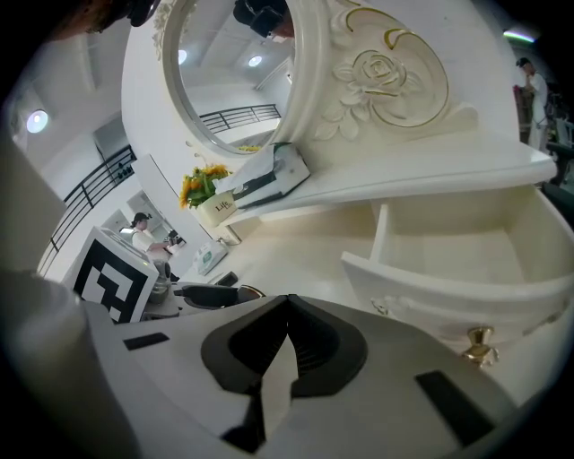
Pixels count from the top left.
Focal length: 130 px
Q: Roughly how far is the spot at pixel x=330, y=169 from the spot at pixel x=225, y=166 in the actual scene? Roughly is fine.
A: ~12 inches
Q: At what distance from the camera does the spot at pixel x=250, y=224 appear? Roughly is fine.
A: ~18 inches
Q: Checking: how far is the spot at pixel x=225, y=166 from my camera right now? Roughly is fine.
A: ~14 inches
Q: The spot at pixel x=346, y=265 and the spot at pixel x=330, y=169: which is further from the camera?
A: the spot at pixel x=330, y=169
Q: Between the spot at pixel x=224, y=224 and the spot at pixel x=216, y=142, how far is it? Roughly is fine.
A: ~11 inches
